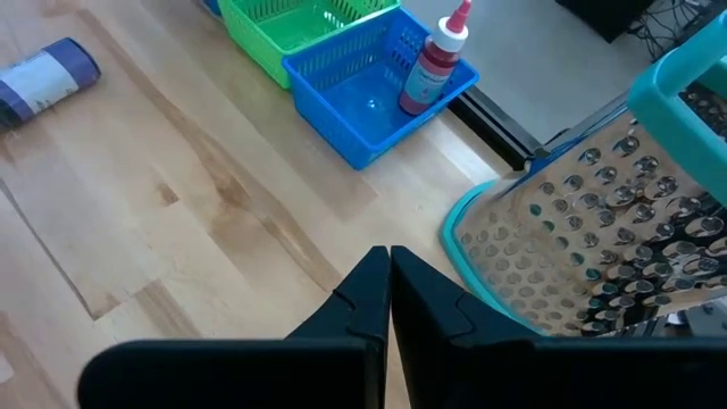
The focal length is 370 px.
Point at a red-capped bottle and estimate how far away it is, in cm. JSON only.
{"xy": [437, 61], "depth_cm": 31.7}
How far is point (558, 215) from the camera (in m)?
0.224
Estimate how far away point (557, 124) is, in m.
1.735
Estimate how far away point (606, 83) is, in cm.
197.9
